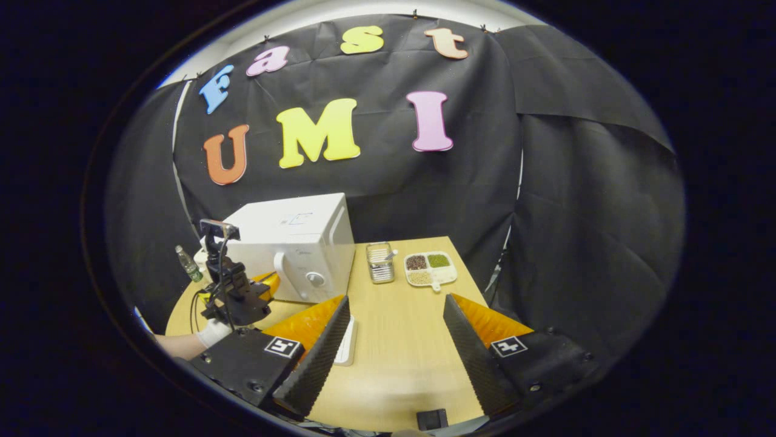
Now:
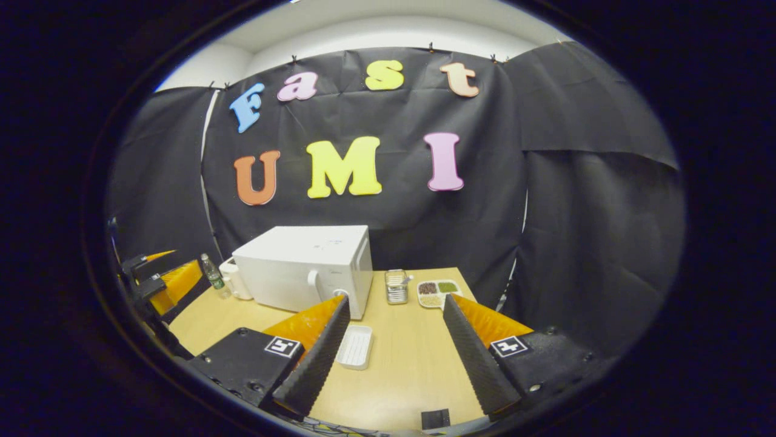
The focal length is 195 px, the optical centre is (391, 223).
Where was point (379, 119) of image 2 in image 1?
[355, 81]
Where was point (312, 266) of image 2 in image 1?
[277, 247]
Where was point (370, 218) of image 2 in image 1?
[349, 184]
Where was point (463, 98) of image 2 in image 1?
[450, 59]
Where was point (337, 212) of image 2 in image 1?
[312, 182]
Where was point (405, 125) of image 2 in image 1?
[385, 85]
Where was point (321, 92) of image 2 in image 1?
[292, 62]
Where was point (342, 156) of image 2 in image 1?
[315, 121]
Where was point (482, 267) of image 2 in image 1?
[476, 235]
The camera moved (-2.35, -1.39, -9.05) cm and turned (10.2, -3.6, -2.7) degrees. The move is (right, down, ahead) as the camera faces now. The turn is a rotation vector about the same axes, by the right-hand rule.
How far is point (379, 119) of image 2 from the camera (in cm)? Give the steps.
Same point in image 1: (355, 81)
Lens distortion: too large to triangulate
Estimated depth ≈ 80.5 cm
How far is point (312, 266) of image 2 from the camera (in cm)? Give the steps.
Same point in image 1: (277, 247)
Lens distortion: too large to triangulate
Estimated depth ≈ 45.1 cm
